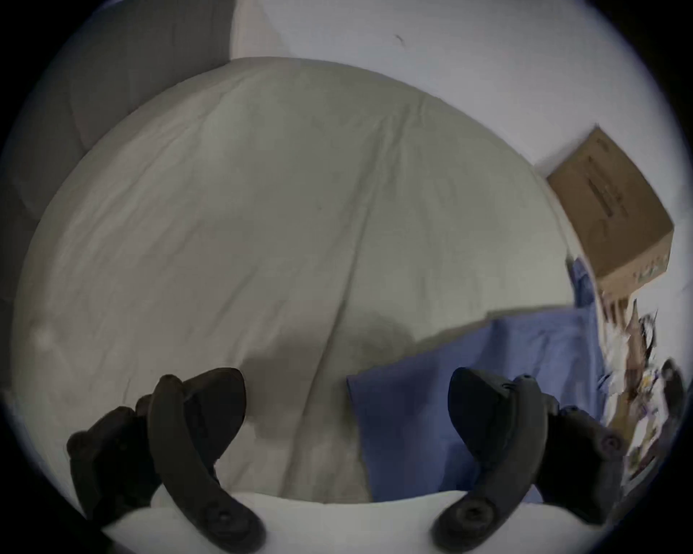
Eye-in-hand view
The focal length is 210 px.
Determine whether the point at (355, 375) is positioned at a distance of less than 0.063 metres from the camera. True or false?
False
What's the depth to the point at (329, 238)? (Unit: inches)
5.0 inches
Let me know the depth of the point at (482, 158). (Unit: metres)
0.276 metres
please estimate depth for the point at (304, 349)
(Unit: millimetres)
97 millimetres
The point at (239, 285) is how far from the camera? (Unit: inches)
4.0 inches
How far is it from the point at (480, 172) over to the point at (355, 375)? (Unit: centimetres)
32.1 centimetres
